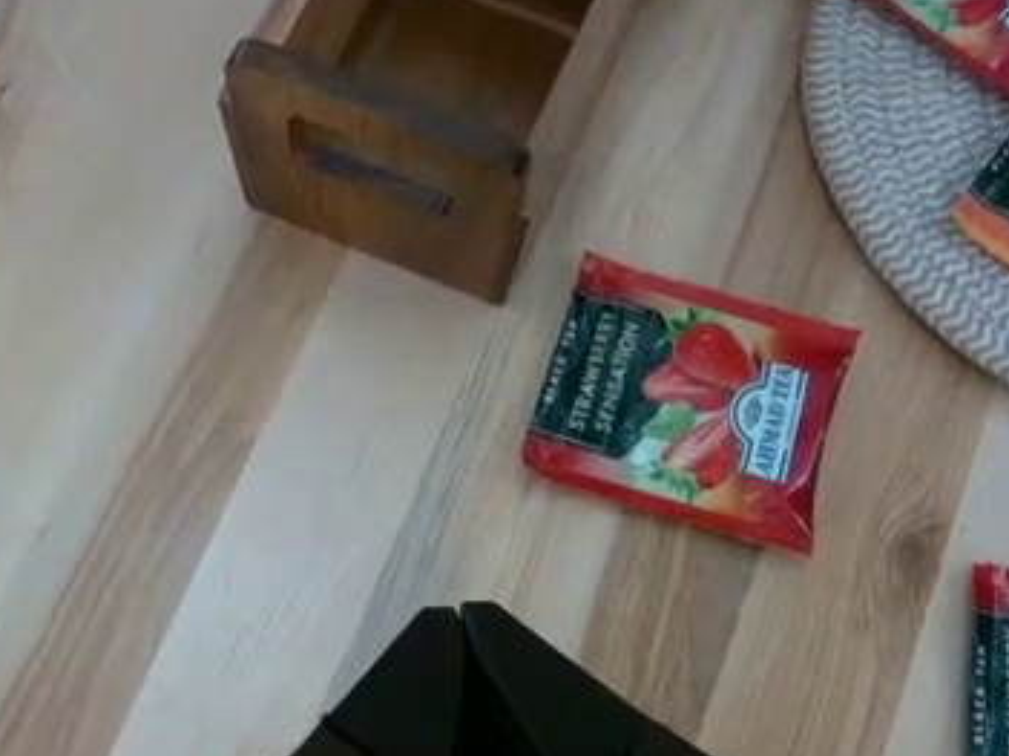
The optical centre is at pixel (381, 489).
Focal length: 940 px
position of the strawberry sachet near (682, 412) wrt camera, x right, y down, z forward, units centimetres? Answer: [7.8, -2.1, 24.0]
